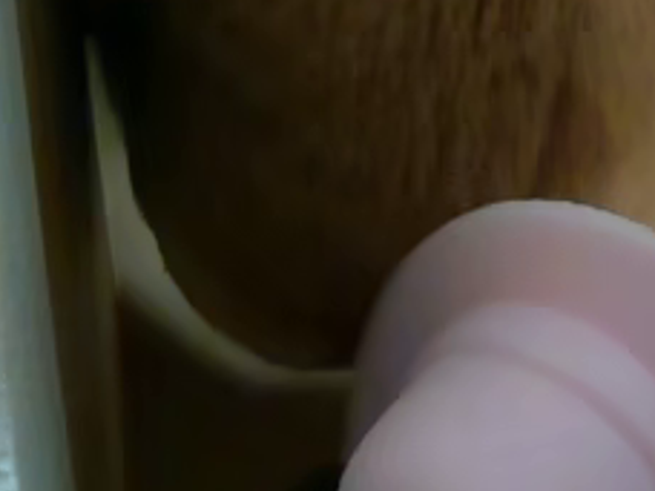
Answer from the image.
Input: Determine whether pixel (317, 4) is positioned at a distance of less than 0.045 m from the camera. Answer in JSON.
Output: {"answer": false}
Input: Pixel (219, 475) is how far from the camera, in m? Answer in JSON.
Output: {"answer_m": 0.177}
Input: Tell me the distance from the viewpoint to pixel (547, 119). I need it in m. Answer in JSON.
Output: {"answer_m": 0.093}
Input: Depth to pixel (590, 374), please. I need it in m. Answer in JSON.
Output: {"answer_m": 0.075}
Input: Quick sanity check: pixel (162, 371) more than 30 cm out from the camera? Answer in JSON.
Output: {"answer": false}
